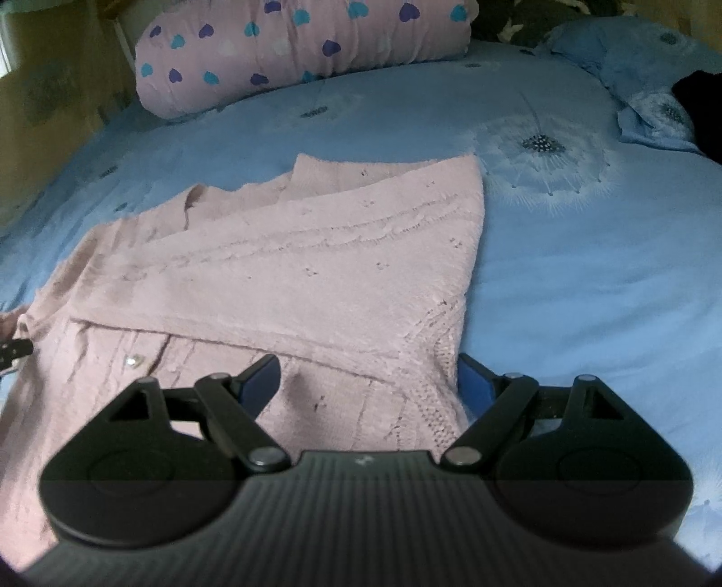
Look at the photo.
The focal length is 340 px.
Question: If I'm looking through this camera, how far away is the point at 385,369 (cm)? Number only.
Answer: 15.6

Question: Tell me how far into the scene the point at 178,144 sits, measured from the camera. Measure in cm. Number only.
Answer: 60.4

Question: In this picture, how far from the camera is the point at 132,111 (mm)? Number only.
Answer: 1085

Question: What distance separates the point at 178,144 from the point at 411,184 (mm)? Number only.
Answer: 611

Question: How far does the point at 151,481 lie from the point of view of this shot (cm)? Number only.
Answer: 4.2

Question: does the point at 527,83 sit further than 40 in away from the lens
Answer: No.

